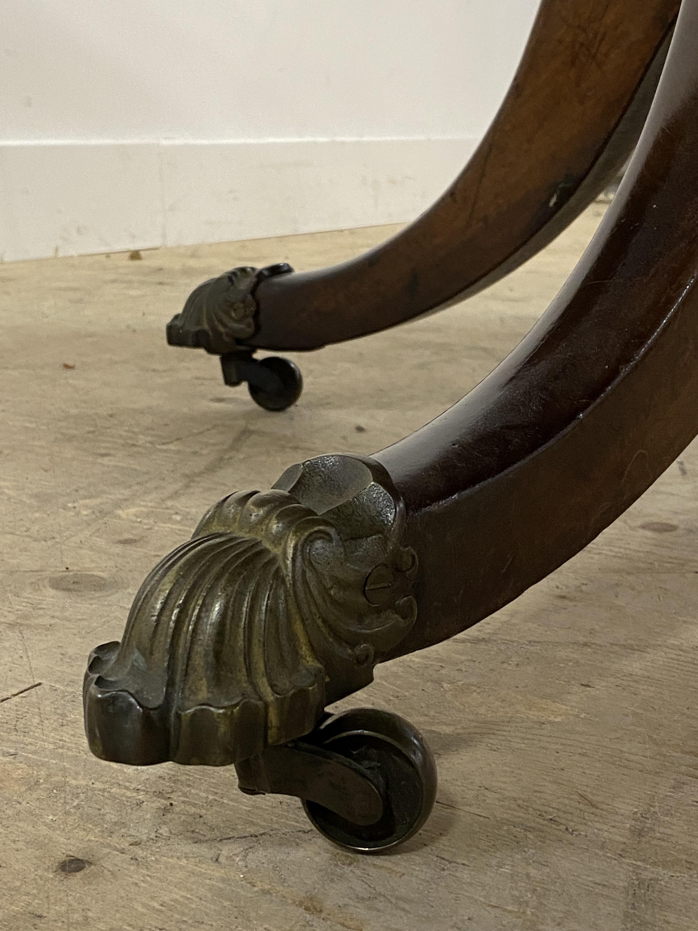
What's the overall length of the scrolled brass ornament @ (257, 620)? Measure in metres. Approx. 0.094 metres
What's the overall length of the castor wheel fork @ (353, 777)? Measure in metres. Approx. 0.050 metres
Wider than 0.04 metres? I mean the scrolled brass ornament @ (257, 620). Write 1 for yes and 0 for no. 1
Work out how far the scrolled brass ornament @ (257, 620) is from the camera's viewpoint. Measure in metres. Approx. 0.399 metres
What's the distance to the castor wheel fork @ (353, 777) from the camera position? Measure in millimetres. Approx. 415 millimetres
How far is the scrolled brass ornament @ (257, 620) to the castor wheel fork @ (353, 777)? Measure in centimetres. Approx. 4.9 centimetres
